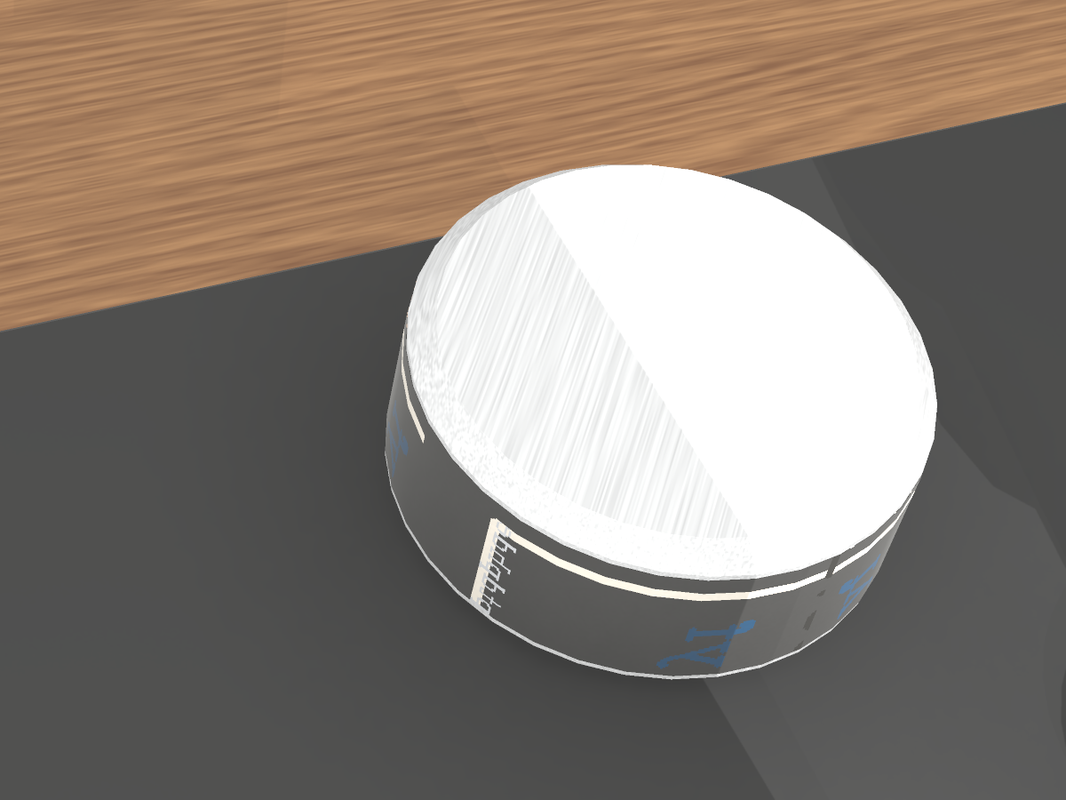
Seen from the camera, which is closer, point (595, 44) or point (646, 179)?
point (646, 179)

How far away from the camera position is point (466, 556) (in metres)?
0.402

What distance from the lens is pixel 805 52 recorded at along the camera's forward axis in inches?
74.15

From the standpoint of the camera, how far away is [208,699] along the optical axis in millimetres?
394

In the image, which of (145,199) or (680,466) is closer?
(680,466)

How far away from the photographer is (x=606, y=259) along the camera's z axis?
16.46 inches

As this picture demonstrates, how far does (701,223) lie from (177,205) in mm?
1284

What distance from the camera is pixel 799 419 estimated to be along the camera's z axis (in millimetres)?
403

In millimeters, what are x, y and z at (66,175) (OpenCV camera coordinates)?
(-299, -144, 1682)

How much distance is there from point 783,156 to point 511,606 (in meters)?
1.431

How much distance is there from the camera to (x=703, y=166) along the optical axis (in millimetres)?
1788

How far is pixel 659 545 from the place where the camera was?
384mm

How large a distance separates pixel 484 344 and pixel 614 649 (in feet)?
0.166

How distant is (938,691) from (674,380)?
67mm

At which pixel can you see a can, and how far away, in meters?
(656, 420), 0.398 meters

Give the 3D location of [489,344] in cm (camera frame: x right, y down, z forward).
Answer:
(-0.7, -0.9, 40.2)

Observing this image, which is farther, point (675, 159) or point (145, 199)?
point (675, 159)

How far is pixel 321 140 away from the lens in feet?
5.716
